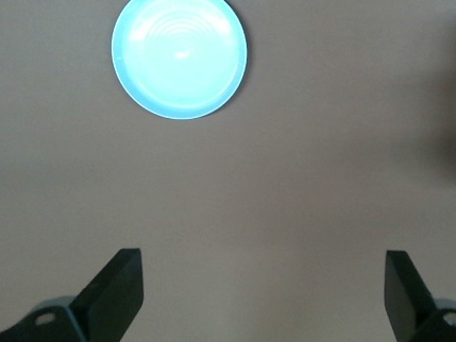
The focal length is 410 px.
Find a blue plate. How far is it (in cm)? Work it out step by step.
Pixel: (178, 44)
Edges: (112, 50), (247, 50)
Apparent size = 247 − 112 = 135 px
Actual size ≈ 18.7 cm
Depth = focal length × actual size / apparent size = 410 × 18.7 / 135 = 56.8 cm
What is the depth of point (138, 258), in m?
0.15
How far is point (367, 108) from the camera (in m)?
0.59
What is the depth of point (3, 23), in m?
0.57
